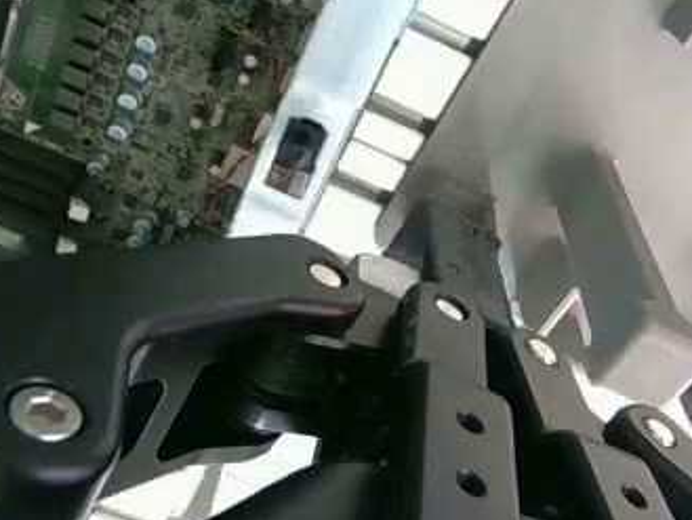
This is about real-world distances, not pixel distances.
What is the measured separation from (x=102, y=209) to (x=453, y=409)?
12.04 inches

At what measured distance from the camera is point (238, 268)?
11.0cm

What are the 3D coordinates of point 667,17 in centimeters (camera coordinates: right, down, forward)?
(12.9, -9.7, 33.0)

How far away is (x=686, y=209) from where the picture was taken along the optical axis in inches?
14.56

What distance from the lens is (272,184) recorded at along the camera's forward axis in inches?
7.90

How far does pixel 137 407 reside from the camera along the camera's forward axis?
99mm

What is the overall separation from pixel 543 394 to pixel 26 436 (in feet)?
0.24

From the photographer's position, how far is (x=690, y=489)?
0.356 feet

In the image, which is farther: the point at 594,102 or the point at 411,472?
the point at 594,102

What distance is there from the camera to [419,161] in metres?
0.37

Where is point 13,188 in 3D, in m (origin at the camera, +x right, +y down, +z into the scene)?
(-0.147, -0.032, 0.378)

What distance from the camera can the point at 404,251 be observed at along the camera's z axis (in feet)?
0.54

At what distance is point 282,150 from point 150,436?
4.19 inches

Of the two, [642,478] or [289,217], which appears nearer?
[642,478]

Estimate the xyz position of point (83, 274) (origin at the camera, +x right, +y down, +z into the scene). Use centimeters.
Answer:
(-2.9, 0.2, 9.5)

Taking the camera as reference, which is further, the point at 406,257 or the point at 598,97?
the point at 598,97

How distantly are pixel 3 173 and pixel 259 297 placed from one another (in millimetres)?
306

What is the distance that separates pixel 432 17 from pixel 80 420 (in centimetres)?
29.9

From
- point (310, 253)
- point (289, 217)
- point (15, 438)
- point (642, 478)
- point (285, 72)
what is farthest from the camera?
point (285, 72)

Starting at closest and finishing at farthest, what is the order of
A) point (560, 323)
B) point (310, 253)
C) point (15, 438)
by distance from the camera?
point (15, 438) < point (310, 253) < point (560, 323)

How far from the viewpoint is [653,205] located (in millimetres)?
370

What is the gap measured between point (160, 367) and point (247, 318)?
0.01 meters

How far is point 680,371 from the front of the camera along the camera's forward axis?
247mm
